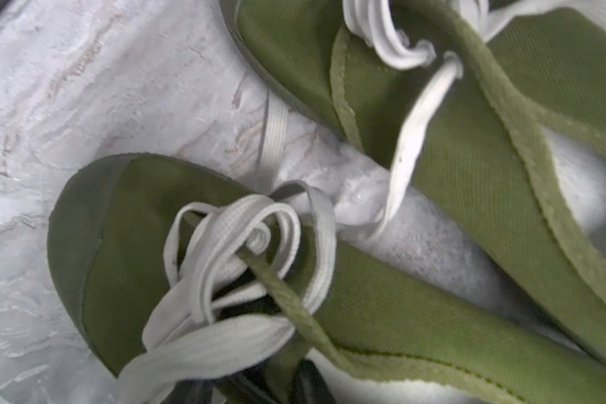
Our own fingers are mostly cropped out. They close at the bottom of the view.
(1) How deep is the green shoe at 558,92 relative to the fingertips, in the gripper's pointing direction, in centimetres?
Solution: 5.3 cm
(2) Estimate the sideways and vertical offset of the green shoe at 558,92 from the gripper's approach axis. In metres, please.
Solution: Right by 0.102 m, up by 0.062 m
